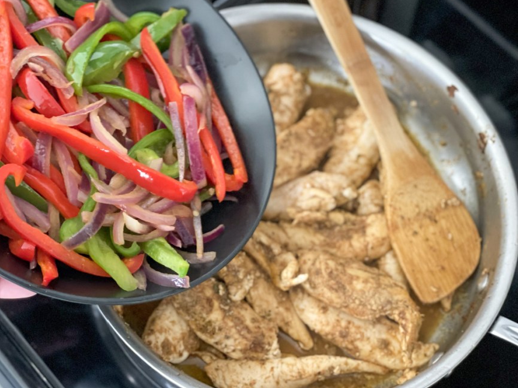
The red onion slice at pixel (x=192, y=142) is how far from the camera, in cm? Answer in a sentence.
I'd estimate 48.2 centimetres.

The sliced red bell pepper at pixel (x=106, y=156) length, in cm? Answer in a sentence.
It measures roughly 11.2 centimetres.

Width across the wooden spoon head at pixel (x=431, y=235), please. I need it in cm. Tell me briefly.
Around 5.8 centimetres across.

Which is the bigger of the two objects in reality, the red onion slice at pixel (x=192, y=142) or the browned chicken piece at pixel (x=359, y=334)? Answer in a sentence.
my pick is the browned chicken piece

